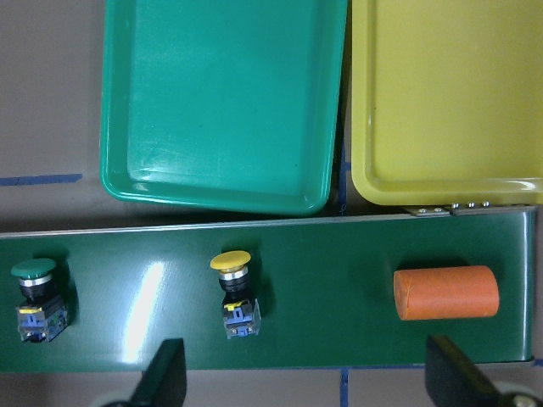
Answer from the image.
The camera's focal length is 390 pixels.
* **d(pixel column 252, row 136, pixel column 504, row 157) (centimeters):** 27.6
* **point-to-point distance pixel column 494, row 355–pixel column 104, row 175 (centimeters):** 44.1
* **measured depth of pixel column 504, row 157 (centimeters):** 42.8
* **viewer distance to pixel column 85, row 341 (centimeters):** 41.1
